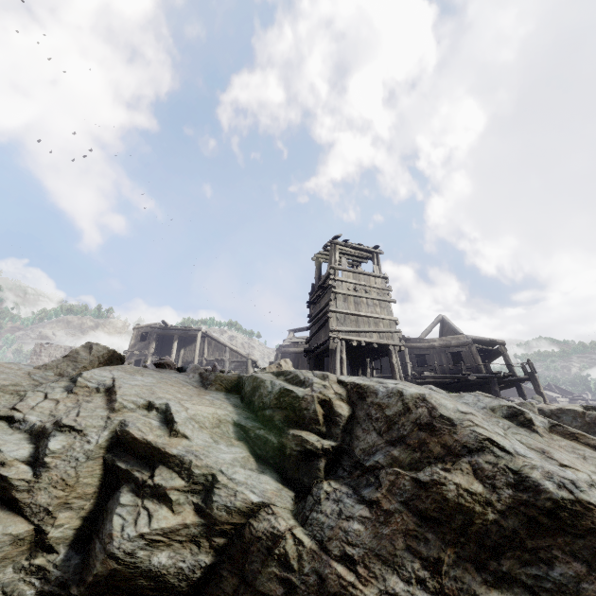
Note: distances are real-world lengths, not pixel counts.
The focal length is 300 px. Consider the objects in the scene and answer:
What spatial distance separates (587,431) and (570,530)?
770cm

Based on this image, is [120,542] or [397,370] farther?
[397,370]

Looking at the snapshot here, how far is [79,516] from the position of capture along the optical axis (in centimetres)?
389

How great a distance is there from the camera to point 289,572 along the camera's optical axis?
349 cm

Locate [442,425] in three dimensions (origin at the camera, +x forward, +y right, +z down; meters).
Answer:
(4.10, 1.95, 1.74)

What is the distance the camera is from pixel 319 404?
502cm

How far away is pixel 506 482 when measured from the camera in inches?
136

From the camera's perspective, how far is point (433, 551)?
330 cm

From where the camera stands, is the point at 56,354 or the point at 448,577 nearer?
the point at 448,577

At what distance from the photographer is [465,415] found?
4.16m

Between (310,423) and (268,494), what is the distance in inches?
45.8

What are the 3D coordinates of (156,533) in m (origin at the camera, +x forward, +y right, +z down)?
(3.58, -1.68, 2.80)

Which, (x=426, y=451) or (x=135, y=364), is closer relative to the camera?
(x=426, y=451)

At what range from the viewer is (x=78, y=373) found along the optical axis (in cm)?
554

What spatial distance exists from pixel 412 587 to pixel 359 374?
14.3 meters

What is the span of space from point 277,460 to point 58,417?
3.36m

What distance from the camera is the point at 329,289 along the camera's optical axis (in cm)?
1524

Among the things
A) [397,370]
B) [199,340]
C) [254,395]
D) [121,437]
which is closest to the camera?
[121,437]

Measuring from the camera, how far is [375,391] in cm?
501

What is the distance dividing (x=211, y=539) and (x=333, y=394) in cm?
259

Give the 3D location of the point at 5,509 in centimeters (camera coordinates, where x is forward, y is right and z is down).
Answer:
(372, -362, 263)

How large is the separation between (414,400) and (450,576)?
77.2 inches

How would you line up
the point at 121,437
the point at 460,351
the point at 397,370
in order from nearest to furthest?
the point at 121,437, the point at 397,370, the point at 460,351
